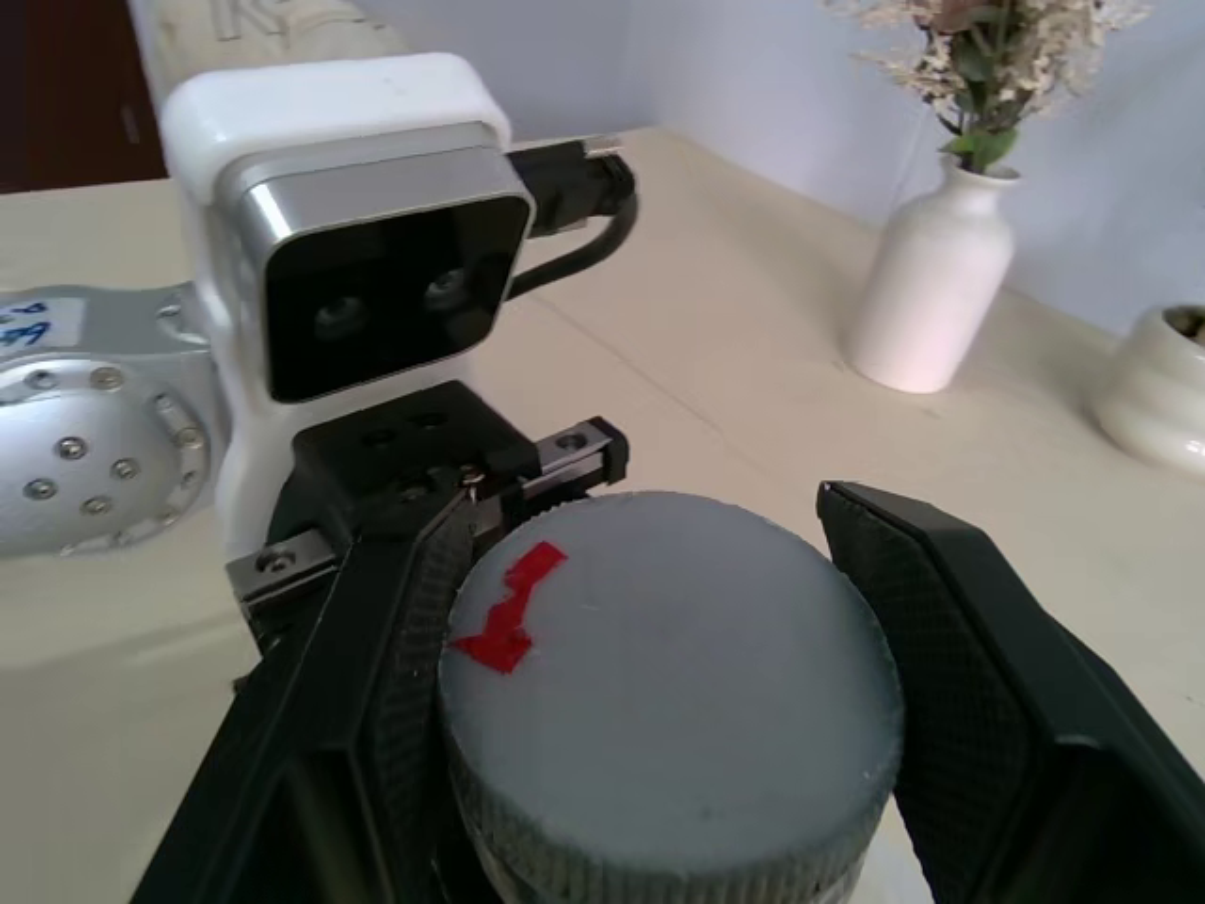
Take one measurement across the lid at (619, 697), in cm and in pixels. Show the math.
Physical span ~ 4.6 cm
Endpoints: (441, 697), (902, 697)
Apparent span = 902 - 441 = 461 px
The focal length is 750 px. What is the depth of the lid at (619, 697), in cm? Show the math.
Distance = focal length * physical span / apparent span = 750 * 4.6 / 461 = 7.5 cm
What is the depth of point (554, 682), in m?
0.073
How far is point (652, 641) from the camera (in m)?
0.077
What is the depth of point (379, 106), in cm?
10.1
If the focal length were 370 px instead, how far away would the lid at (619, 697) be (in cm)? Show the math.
Distance = focal length * physical span / apparent span = 370 * 4.6 / 461 = 3.7 cm
